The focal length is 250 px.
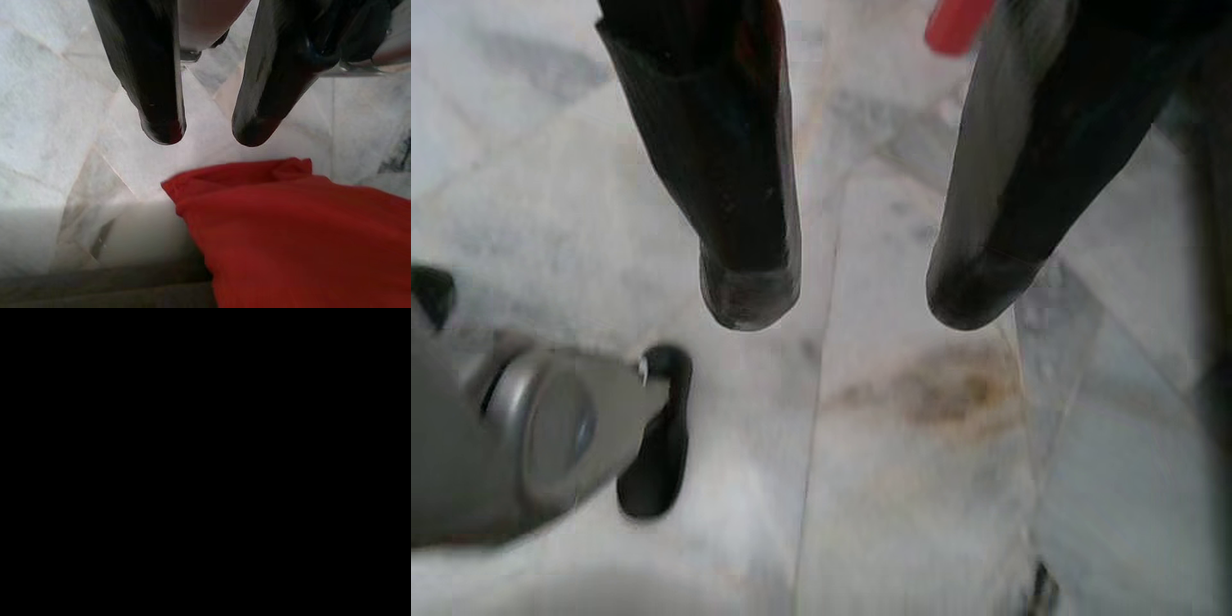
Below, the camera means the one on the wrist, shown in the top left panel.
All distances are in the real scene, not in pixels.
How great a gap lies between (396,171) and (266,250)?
737mm

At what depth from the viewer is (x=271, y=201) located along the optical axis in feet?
1.005

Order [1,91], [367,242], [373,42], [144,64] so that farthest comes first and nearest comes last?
[1,91], [373,42], [367,242], [144,64]

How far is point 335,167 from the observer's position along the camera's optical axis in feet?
2.337

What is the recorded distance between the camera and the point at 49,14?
1.801 ft

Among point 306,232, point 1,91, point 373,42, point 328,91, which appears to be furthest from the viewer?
point 328,91

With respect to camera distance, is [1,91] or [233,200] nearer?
[233,200]

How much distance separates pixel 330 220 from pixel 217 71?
18.87 inches

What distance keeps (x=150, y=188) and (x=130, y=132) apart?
0.141 m

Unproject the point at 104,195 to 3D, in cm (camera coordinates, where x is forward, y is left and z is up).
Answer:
(59.6, 24.3, -9.8)

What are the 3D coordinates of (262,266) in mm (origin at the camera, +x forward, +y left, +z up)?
(226, -49, -101)

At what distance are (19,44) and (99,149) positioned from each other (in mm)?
277

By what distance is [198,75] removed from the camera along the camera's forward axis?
0.620 m

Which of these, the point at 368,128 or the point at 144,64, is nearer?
the point at 144,64

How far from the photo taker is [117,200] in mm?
603

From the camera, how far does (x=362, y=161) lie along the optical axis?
73.4 cm

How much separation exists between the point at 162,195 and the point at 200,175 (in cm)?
10.5

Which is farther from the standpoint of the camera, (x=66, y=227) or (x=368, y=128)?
(x=368, y=128)

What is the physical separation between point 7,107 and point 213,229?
0.523 m

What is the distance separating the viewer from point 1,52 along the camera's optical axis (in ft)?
1.760

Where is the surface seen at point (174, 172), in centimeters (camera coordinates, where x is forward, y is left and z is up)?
(62.3, 8.0, -4.7)

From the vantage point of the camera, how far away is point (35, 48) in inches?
21.56

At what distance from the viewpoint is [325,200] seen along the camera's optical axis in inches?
10.62
